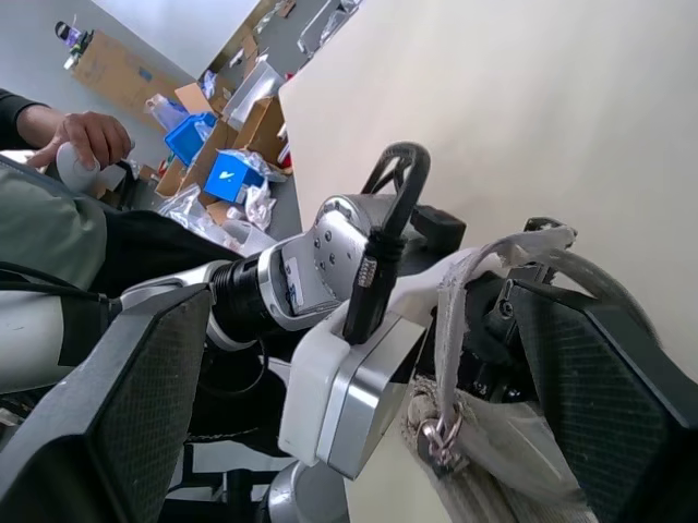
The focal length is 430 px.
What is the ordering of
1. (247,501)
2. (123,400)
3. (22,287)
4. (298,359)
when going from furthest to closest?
1. (247,501)
2. (22,287)
3. (298,359)
4. (123,400)

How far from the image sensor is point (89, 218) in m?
0.70

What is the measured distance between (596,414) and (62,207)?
0.78 meters

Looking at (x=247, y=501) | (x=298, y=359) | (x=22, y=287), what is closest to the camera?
(x=298, y=359)

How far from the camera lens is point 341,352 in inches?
4.85

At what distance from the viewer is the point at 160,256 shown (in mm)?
775

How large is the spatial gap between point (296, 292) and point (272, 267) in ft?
0.08

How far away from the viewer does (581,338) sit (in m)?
0.07

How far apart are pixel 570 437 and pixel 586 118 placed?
0.23m

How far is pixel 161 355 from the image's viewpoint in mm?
72

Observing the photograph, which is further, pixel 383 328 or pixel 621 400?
pixel 383 328

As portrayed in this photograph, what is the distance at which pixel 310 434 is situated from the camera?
0.13 metres

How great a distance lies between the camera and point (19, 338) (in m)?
0.25

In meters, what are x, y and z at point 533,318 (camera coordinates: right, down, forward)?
(0.041, 0.012, 0.091)

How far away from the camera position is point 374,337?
0.436ft

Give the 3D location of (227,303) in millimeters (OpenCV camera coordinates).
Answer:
(-78, 28, 291)

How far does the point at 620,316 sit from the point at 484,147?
24.9 cm

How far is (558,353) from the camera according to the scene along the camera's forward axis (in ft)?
0.26

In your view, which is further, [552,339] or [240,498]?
[240,498]

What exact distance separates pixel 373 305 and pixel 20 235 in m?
0.66

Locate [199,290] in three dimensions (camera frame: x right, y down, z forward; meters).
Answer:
(-0.033, 0.007, 0.099)

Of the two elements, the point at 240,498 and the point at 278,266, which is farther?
the point at 240,498

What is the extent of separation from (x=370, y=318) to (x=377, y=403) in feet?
0.08
